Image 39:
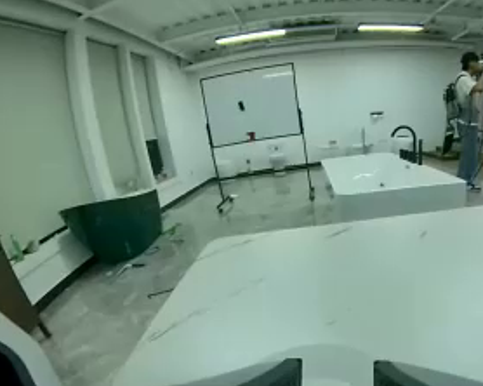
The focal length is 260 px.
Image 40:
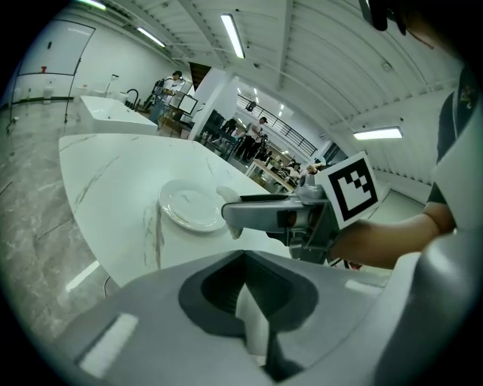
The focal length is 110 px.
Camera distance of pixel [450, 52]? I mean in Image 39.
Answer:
About 4.33 m.
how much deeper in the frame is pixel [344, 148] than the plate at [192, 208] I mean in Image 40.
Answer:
Close to 2.38 m.
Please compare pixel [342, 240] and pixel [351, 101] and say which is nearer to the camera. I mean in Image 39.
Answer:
Pixel [342, 240].
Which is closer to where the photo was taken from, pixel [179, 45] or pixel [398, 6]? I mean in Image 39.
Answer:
Pixel [398, 6].
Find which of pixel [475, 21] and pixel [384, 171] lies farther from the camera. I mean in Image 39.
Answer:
Pixel [475, 21] is the more distant one.
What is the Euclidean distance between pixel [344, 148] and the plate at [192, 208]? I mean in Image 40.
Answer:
4.19 m or so.
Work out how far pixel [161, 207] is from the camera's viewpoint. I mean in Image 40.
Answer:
About 0.18 m from the camera.
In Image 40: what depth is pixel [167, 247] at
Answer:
Its depth is about 0.14 m.
